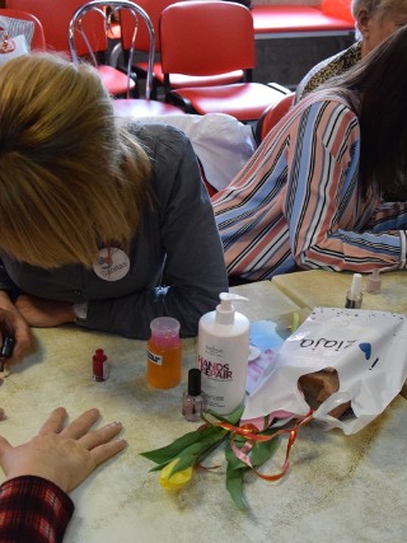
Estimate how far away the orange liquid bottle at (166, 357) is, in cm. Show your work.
Opposite edges: (164, 317), (164, 390)
True size ~ 11.8 cm
Size in pixels = 390 - 317 = 73 px
Focal length ~ 690 px
Depth = focal length * true size / size in pixels = 690 * 11.8 / 73 = 111.5 cm
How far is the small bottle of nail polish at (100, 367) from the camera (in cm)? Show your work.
Opposite edges: (100, 348), (100, 382)
True size ~ 5.6 cm
Size in pixels = 382 - 348 = 34 px
Depth = focal length * true size / size in pixels = 690 * 5.6 / 34 = 113.6 cm
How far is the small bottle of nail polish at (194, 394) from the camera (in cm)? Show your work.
Opposite edges: (196, 367), (190, 421)
True size ~ 8.3 cm
Size in pixels = sqrt((196 - 190)**2 + (421 - 367)**2) = 54 px
Depth = focal length * true size / size in pixels = 690 * 8.3 / 54 = 106.1 cm
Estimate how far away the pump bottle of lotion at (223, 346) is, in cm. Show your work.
Opposite edges: (224, 292), (221, 415)
True size ~ 18.3 cm
Size in pixels = sqrt((224 - 221)**2 + (415 - 292)**2) = 123 px
Depth = focal length * true size / size in pixels = 690 * 18.3 / 123 = 102.7 cm
